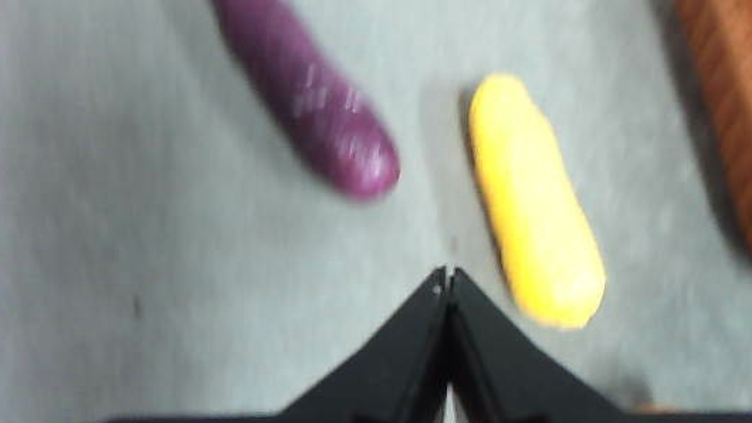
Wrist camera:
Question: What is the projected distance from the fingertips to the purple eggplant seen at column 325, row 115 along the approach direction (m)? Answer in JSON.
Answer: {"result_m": 0.162}

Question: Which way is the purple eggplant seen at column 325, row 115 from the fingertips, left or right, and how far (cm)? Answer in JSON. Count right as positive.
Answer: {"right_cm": -5.5}

